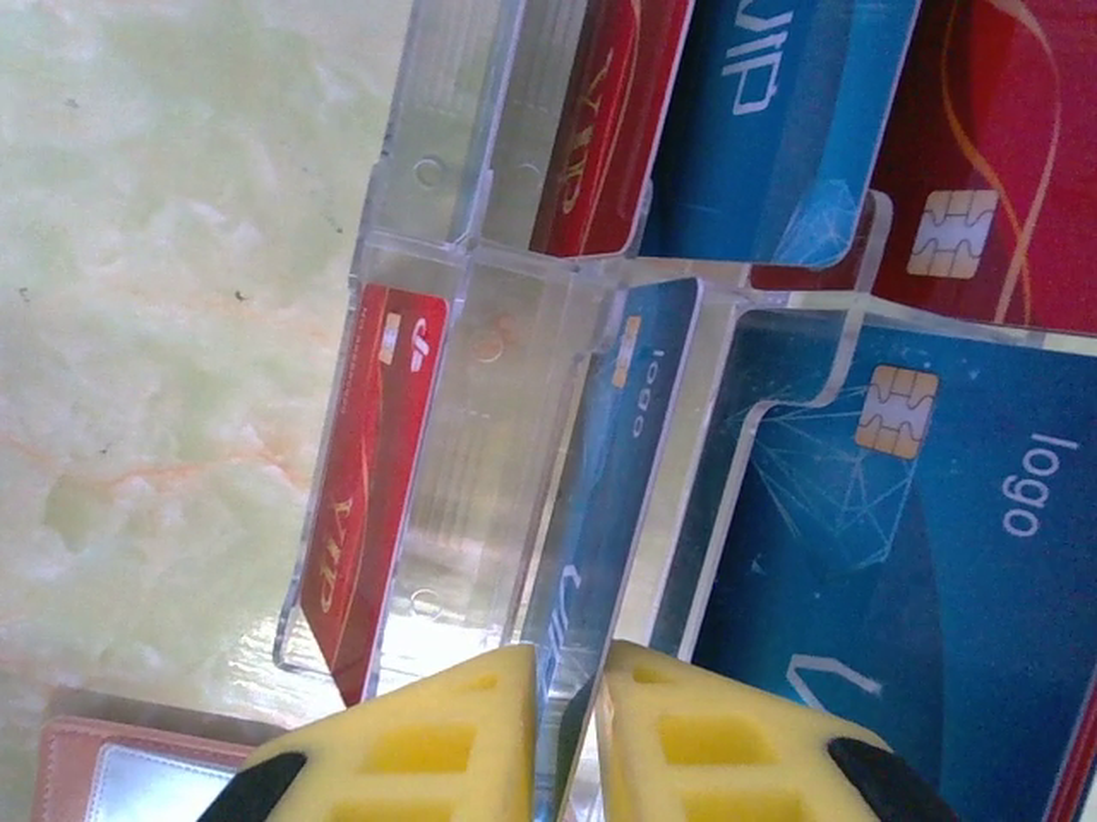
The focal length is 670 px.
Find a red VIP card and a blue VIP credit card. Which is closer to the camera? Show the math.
Red VIP card: at (379, 420), depth ≈ 14.3 cm
Blue VIP credit card: at (785, 81), depth ≈ 9.1 cm
Depths: 9.1 < 14.3
Answer: blue VIP credit card
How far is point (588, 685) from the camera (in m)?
0.080
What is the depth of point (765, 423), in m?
0.098
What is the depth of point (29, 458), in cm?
17.0
